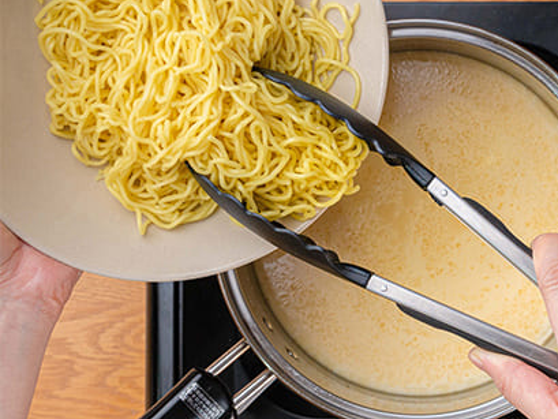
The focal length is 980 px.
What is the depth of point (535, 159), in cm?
53.9
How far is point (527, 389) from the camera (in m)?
0.416
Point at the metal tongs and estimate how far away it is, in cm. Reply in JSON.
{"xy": [386, 288], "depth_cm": 42.7}
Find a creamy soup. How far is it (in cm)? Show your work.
Position in the image: (430, 238)
Endpoints: (343, 374), (525, 88)
Apparent size = √((525 - 343)² + (374 - 88)²) = 339 px
Physical size ≈ 18.7 cm
Distance = focal length × physical size / apparent size = 980 × 18.7 / 339 = 54.1 cm
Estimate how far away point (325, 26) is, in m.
0.469
